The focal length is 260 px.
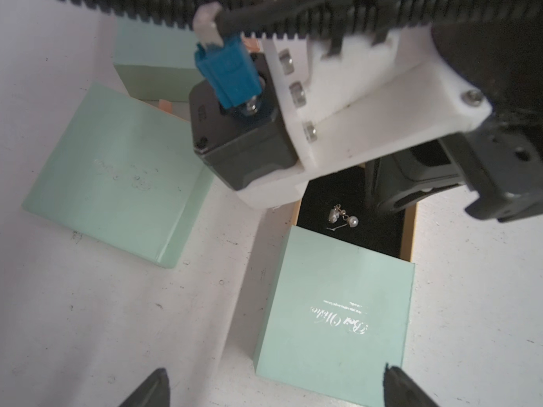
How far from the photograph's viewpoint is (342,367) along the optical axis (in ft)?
0.532

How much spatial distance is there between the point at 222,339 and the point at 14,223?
0.171 m

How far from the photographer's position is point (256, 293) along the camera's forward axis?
0.195m

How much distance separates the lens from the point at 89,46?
222 mm

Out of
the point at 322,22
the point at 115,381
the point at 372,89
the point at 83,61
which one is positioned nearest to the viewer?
the point at 322,22

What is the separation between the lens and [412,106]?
3.38 inches

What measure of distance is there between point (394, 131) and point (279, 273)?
111 mm

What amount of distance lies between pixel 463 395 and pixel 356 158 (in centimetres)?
22.6

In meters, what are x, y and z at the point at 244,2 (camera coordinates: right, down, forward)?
(-0.007, -0.045, 0.065)

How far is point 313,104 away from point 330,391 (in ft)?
0.507

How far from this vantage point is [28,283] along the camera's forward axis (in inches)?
6.71

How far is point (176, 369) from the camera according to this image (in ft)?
0.572

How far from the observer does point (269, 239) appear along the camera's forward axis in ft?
0.678

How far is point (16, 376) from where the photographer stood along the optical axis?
0.514 ft

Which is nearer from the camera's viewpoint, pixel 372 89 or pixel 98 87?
pixel 372 89

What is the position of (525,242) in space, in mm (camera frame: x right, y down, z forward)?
(223, 33, 248)

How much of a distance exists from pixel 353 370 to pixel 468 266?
0.143 m

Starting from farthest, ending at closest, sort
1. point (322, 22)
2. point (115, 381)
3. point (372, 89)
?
point (115, 381), point (372, 89), point (322, 22)

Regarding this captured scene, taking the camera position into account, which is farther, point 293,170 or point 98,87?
point 98,87

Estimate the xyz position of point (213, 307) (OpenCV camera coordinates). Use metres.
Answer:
(-0.043, 0.072, 0.188)

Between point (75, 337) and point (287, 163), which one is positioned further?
point (75, 337)

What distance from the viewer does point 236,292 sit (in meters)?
0.193
